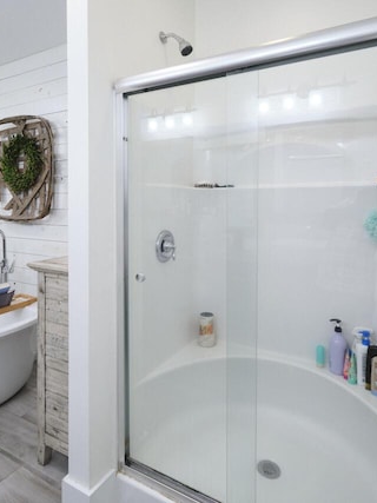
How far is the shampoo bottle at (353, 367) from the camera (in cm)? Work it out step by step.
Opposite edges: (352, 351), (352, 384)
Physical size ≈ 16.8 cm
Apparent size = 384 - 351 = 33 px
Focal length ≈ 340 px
Depth = focal length · physical size / apparent size = 340 · 16.8 / 33 = 173.1 cm
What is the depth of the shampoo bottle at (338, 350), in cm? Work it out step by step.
Opposite edges: (338, 318), (336, 375)
Physical size ≈ 30.1 cm
Apparent size = √((338 - 336)² + (375 - 318)²) = 57 px
Depth = focal length · physical size / apparent size = 340 · 30.1 / 57 = 179.5 cm
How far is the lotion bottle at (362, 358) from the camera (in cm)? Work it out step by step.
Opposite edges: (365, 329), (358, 384)
Physical size ≈ 27.8 cm
Apparent size = √((365 - 358)² + (384 - 329)²) = 55 px
Depth = focal length · physical size / apparent size = 340 · 27.8 / 55 = 171.9 cm
